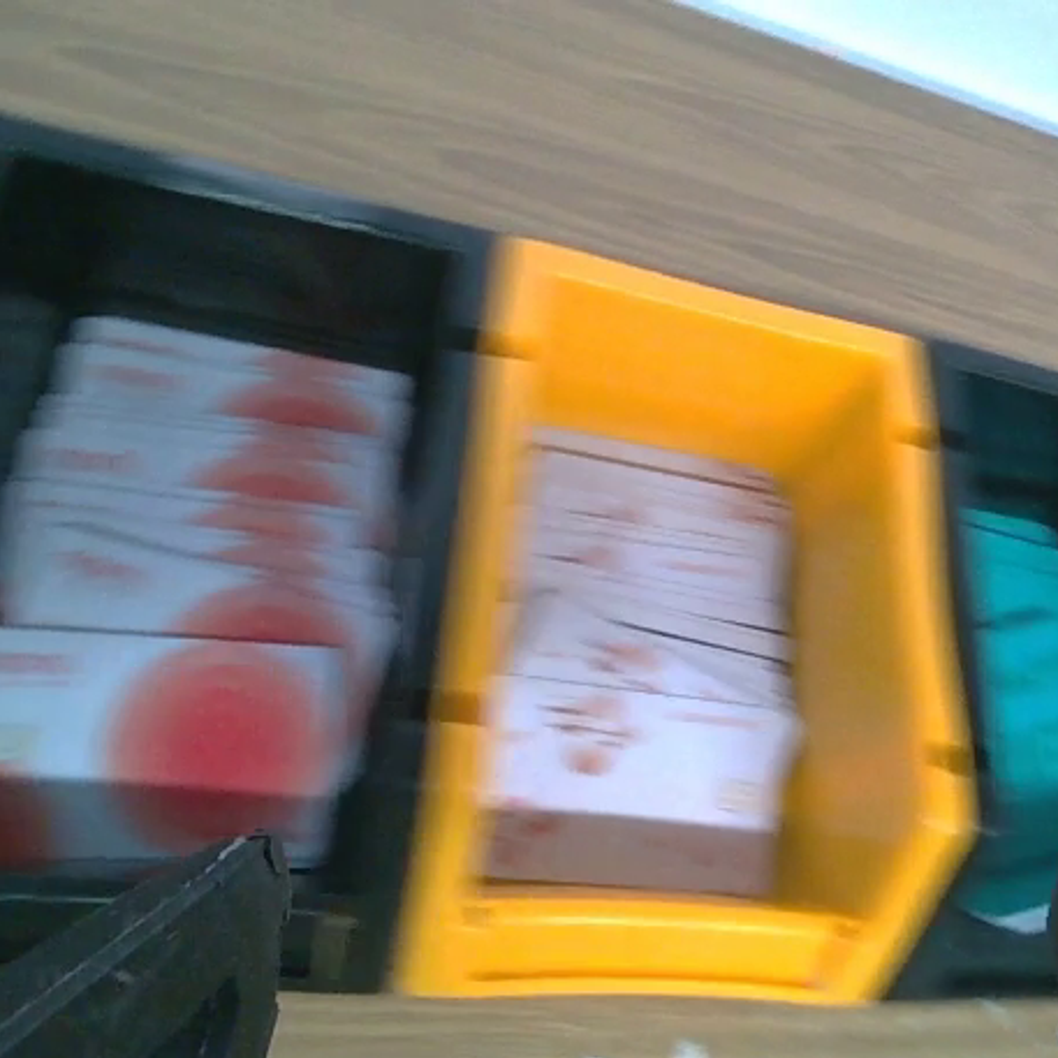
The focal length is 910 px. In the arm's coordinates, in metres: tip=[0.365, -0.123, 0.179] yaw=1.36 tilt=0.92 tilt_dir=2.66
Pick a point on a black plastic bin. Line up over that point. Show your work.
Black plastic bin: pixel (56, 225)
Where the gripper would land: (488, 937)
Offset right in the image: about -0.116 m
Offset up in the image: about 0.157 m
Image right, in the arm's axes = (cos(yaw), sin(yaw)) = (cos(1.36), sin(1.36)) = (0.209, 0.978)
Image up, in the arm's axes = (-sin(yaw), cos(yaw)) = (-0.978, 0.209)
Move = offset right * image right + offset up * image up = -0.116 * (0.209, 0.978) + 0.157 * (-0.978, 0.209) = (-0.178, -0.081) m
New position = tip + move = (0.365, -0.123) + (-0.178, -0.081) = (0.187, -0.204) m
Length of the move = sqrt((-0.178)^2 + (-0.081)^2) = 0.196 m
Already lined up (within 0.02 m)? 0.196 >= 0.02, so no
